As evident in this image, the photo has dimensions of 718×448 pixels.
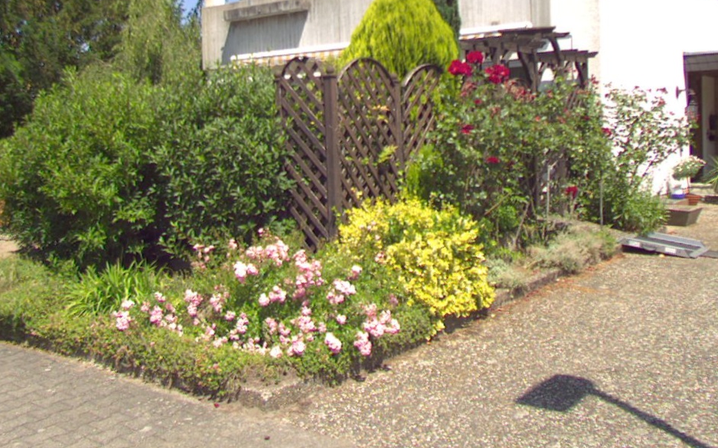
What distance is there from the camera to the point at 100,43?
19418mm

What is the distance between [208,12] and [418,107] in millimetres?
9214

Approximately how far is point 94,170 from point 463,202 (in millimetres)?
3286

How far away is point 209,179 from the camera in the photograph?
244 inches

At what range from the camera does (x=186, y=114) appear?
643 centimetres

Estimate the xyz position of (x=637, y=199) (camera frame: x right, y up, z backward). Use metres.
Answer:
(3.44, 0.32, -9.71)

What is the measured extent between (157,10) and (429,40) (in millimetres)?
10494

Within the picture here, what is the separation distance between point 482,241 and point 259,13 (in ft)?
30.1

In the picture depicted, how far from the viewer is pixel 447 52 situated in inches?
281

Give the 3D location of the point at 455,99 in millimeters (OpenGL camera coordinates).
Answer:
(899, 1132, -7088)

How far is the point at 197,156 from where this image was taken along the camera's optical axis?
6.22m

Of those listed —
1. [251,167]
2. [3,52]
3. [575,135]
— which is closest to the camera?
[251,167]

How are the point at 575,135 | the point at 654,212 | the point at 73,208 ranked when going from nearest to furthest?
1. the point at 73,208
2. the point at 575,135
3. the point at 654,212

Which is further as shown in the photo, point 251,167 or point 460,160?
point 460,160

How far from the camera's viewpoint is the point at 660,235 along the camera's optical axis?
9295mm

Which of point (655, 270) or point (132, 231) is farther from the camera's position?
point (655, 270)

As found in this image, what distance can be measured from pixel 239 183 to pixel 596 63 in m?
6.54

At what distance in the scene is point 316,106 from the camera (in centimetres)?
604

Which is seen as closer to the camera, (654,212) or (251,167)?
(251,167)

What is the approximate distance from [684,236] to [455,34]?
4.84 metres

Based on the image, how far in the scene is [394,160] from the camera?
264 inches

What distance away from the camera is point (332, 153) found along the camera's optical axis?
6.04 m

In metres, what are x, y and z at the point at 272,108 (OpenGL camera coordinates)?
(-0.73, 0.94, -6.33)
